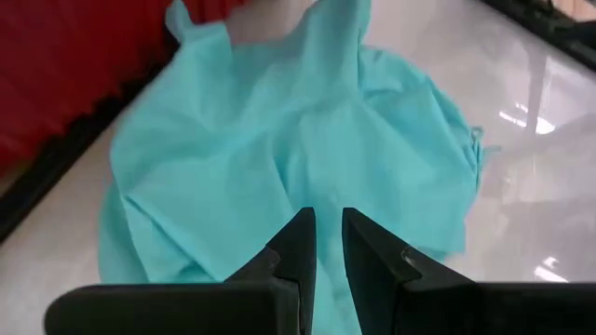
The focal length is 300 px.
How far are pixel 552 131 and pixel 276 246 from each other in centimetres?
60.5

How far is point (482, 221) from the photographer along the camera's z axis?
0.41 meters

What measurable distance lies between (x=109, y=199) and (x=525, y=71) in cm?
66.7

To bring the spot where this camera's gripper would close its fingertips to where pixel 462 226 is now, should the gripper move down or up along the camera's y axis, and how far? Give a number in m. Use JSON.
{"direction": "down", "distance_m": 0.051}

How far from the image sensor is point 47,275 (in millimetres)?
270

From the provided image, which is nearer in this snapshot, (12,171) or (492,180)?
(12,171)

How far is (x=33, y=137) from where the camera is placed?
251 millimetres

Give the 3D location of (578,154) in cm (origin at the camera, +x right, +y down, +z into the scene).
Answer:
(46.0, -2.7, 49.3)

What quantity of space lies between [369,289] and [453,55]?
1.754 feet

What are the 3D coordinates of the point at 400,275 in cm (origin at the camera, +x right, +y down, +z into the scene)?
(2.0, 2.1, 6.0)

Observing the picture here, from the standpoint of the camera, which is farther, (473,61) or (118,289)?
(473,61)

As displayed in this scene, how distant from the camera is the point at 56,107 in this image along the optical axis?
0.824 feet

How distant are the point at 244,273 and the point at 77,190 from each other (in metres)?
0.32

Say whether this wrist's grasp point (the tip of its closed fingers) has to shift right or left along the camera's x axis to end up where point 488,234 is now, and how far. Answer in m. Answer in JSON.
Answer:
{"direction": "right", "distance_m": 0.243}

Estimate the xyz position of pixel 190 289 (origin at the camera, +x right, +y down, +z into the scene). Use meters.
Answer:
(-0.013, 0.014, 0.035)

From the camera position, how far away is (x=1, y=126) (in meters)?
0.22

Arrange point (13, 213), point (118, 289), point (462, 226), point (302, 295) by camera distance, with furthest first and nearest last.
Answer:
point (462, 226) → point (13, 213) → point (302, 295) → point (118, 289)

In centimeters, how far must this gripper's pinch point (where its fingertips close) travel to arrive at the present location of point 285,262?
4.6

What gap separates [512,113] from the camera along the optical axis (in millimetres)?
488

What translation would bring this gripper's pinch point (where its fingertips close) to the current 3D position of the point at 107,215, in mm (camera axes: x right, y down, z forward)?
(-200, 25, 185)

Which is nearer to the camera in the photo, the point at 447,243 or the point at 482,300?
the point at 482,300

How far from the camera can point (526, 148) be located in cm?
47.1

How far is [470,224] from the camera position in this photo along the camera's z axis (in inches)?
15.78

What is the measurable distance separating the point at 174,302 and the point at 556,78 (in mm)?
724

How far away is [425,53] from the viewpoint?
48.5 cm

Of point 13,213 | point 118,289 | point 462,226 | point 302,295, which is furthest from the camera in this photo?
point 462,226

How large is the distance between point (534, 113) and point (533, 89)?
0.169 feet
